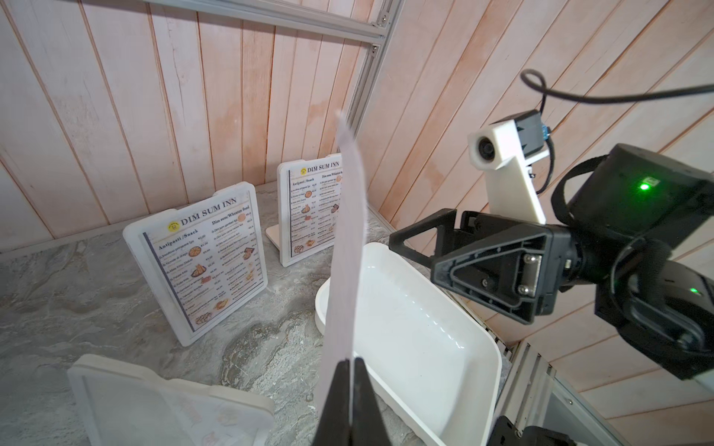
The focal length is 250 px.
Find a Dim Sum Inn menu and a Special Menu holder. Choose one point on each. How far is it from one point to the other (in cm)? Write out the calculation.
Dim Sum Inn menu: at (197, 246), depth ≈ 34.6 cm
Special Menu holder: at (301, 234), depth ≈ 52.8 cm
Difference across the image ≈ 10.8 cm
Depth difference = 52.8 − 34.6 = 18.2 cm
Total distance = √(difference across the image² + depth difference²) = √(10.8² + 18.2²) = 21.2 cm
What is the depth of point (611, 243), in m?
0.21
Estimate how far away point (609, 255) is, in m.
0.21
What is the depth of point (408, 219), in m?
0.76
